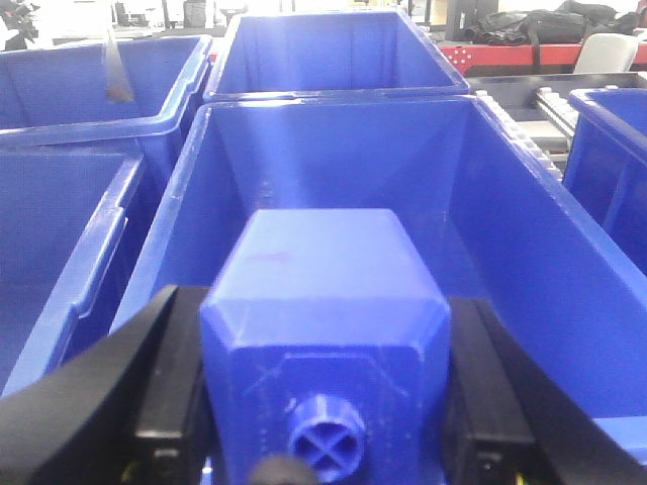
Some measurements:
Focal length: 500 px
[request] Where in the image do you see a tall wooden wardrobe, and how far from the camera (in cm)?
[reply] Tall wooden wardrobe not found
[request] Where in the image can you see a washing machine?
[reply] Not in view
[request] depth check: pixel column 250, row 108 beyond the open blue bin at pixel column 505, row 232?
[reply] Yes
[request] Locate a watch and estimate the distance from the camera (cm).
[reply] Can't see any watch
